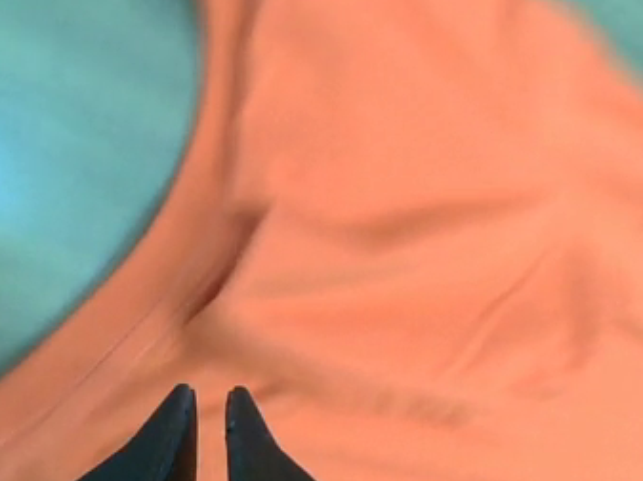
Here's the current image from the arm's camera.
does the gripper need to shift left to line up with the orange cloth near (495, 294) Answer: No
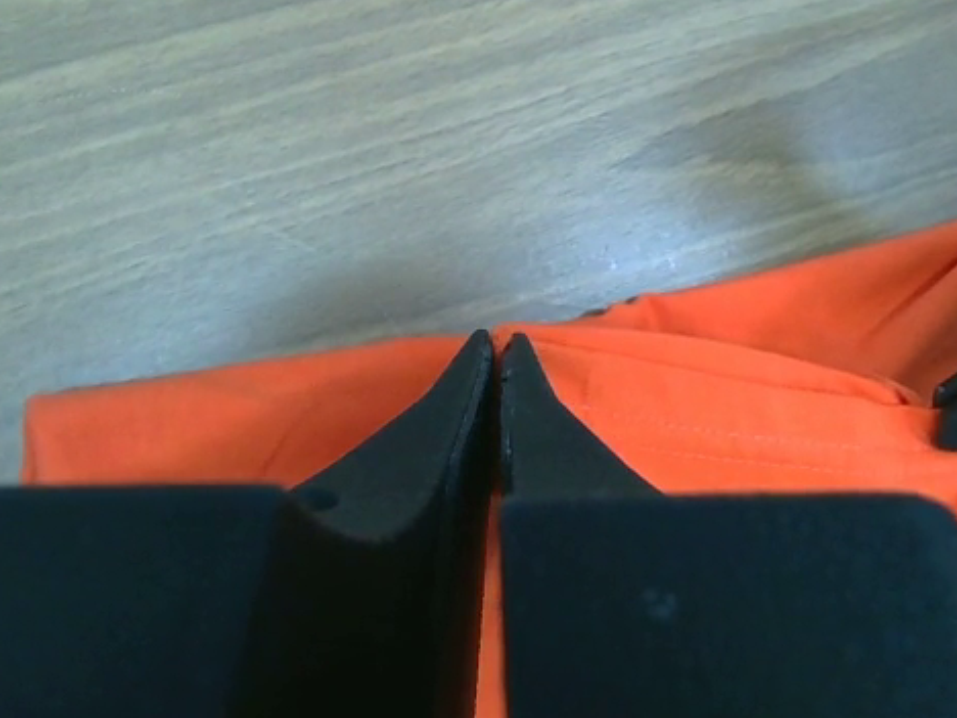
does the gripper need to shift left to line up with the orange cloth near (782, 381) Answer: No
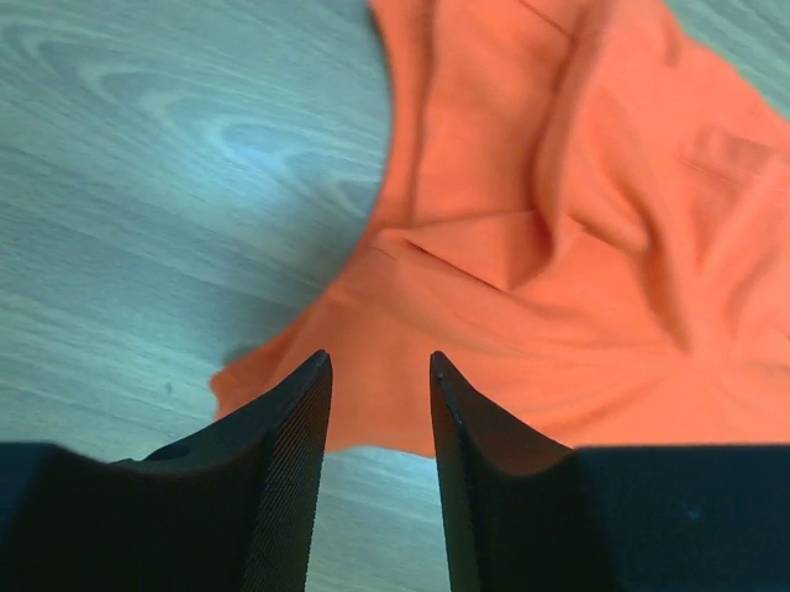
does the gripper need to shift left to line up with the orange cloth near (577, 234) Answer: No
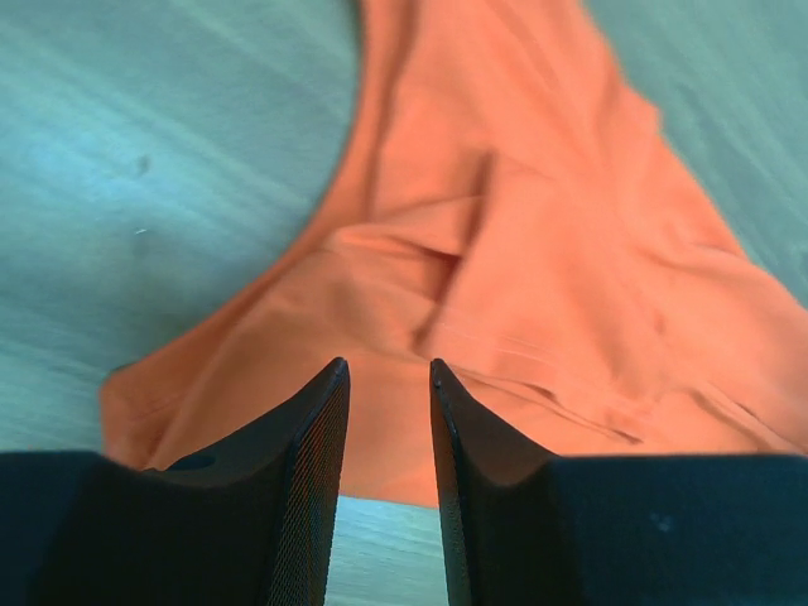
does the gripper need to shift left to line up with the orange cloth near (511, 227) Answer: No
